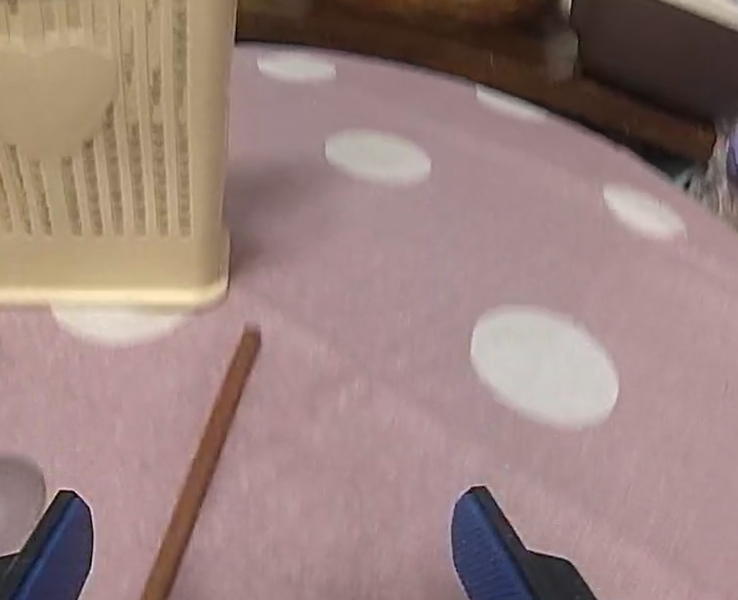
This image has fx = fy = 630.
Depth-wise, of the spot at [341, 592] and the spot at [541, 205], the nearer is the spot at [341, 592].
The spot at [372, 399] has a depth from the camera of twenty-three centimetres.
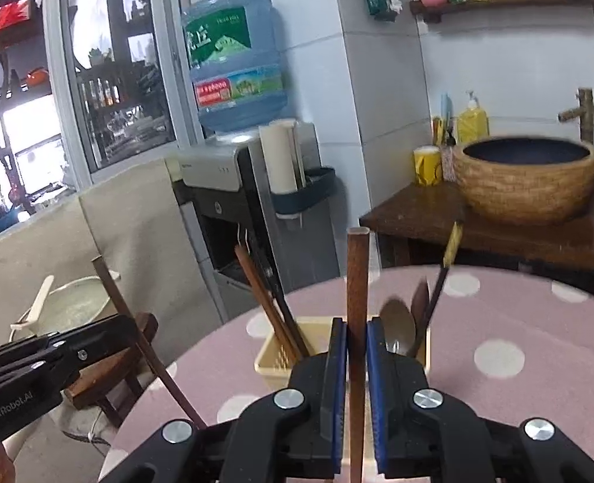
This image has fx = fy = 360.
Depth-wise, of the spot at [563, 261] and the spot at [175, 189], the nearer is the spot at [563, 261].
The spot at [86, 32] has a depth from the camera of eighty-five centimetres.
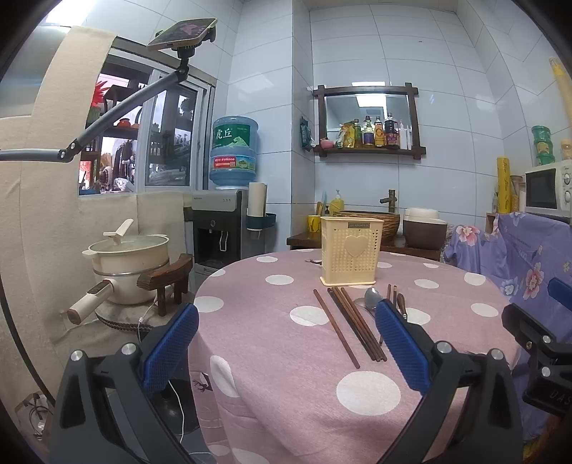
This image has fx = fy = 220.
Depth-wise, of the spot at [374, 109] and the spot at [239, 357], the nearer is the spot at [239, 357].
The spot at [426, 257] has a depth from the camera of eighty-seven centimetres.
